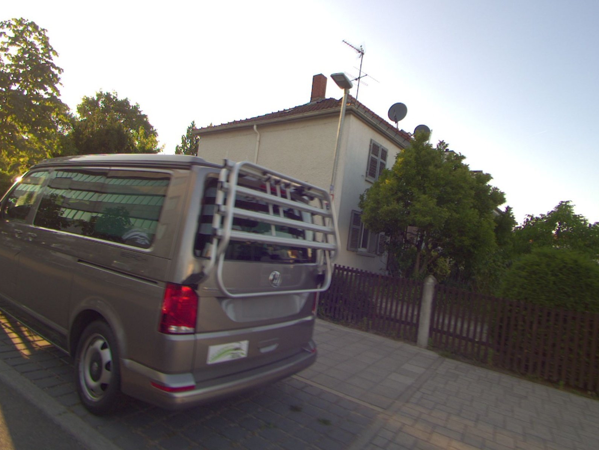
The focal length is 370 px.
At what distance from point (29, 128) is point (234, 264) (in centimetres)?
616

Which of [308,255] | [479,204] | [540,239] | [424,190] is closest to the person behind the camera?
[308,255]

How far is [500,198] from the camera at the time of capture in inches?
410

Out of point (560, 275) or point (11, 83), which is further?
point (11, 83)

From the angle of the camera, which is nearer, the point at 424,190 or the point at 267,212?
the point at 267,212

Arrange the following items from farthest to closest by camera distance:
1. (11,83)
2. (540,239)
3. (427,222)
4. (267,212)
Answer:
(540,239), (427,222), (11,83), (267,212)

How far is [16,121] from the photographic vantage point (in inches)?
284

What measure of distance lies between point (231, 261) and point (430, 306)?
466cm

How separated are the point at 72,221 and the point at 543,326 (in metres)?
6.15

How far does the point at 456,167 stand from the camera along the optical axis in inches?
453

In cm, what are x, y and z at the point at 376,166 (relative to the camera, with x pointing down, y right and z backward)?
(-208, 287, -1382)

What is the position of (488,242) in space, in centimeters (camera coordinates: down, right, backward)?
(44, 488, -959)

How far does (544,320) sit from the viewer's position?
17.6ft

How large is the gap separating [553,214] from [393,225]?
1318 cm

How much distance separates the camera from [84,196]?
10.7ft

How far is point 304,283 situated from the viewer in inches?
135

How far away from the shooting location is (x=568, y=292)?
5.30 metres

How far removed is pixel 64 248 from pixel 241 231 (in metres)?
1.75

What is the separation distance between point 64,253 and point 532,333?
239 inches

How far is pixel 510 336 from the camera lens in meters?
5.65

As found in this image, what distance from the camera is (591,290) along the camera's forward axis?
521 centimetres

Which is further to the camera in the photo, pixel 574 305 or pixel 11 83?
pixel 11 83

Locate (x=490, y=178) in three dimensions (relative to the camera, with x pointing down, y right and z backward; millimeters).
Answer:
(-1273, 5431, -10579)
